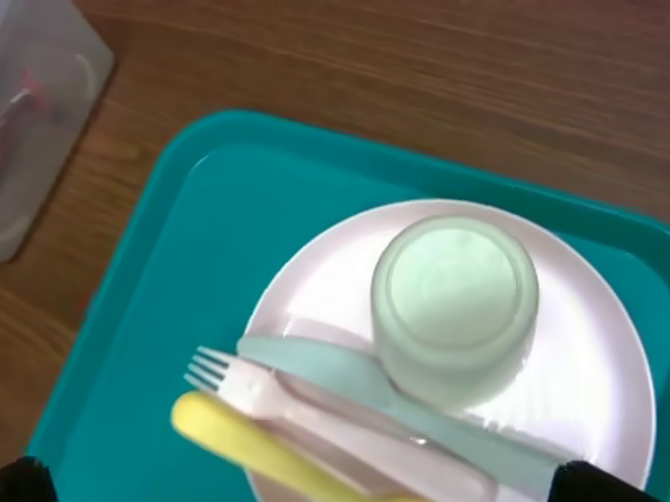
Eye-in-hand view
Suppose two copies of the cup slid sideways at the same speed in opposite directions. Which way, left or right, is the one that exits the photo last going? left
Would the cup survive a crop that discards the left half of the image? yes
